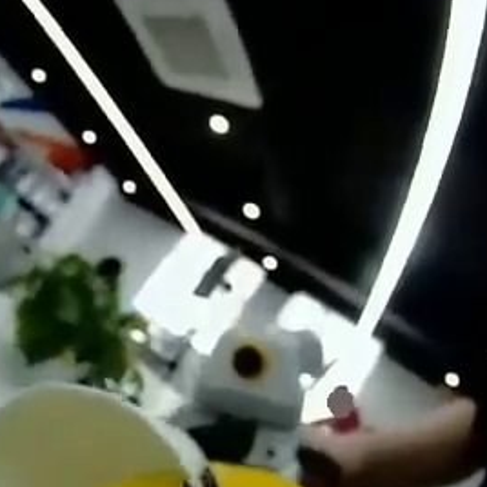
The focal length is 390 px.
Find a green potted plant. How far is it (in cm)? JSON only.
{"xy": [73, 318], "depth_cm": 74.0}
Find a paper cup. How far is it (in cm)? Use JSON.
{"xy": [71, 471], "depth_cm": 11.9}
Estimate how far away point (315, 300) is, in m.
5.75
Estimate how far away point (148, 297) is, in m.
6.09
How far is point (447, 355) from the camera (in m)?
4.42
